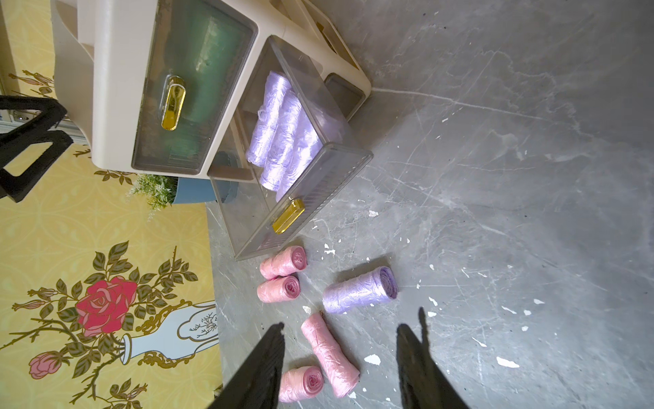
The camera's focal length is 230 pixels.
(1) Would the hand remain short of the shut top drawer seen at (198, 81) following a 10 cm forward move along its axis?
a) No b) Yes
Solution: b
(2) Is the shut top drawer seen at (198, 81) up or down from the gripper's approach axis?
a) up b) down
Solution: a
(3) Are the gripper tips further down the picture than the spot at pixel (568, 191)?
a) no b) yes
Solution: b
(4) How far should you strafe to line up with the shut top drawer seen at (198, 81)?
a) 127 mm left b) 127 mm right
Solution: a
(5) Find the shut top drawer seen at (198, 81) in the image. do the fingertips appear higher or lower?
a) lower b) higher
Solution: a
